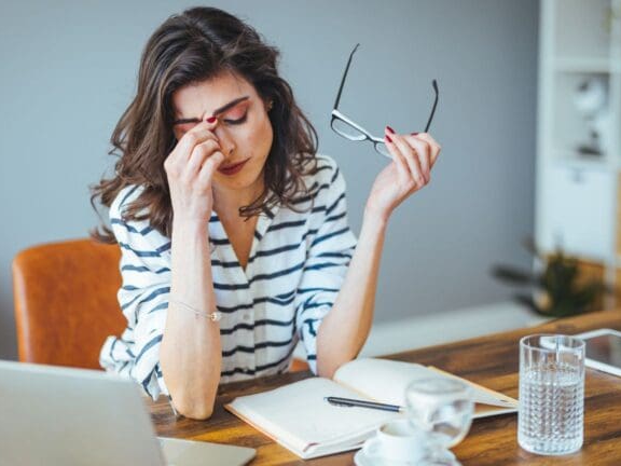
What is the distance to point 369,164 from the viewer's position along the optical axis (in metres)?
3.66

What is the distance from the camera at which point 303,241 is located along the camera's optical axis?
1.82m

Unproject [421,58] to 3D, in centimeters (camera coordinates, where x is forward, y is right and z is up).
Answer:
(374, 43, 67)

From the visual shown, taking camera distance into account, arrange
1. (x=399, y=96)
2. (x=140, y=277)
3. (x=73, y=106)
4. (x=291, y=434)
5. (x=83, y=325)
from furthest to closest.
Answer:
(x=399, y=96)
(x=73, y=106)
(x=83, y=325)
(x=140, y=277)
(x=291, y=434)

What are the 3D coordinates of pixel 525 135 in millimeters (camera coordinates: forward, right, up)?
(4125, 913, 414)

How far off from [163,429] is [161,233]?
0.38 metres

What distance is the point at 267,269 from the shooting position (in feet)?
5.83

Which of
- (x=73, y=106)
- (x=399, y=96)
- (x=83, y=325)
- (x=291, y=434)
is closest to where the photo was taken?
(x=291, y=434)

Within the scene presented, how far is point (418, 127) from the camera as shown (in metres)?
3.77

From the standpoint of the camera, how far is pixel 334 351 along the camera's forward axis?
1711 millimetres

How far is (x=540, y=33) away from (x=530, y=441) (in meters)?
3.04

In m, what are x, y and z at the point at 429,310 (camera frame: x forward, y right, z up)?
(3.99, 0.49, -0.32)

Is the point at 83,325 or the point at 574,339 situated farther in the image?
the point at 83,325

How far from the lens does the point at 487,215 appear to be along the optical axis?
407 centimetres

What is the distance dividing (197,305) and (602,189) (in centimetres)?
260

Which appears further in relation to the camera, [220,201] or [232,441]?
[220,201]

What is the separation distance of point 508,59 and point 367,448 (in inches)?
119

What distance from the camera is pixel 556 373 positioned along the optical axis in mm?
1282

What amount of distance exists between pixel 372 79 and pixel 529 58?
2.68 ft

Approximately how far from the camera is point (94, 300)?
200 cm

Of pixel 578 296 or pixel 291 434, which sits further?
pixel 578 296

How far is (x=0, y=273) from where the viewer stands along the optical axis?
307 cm

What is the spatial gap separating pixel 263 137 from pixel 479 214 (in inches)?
97.9
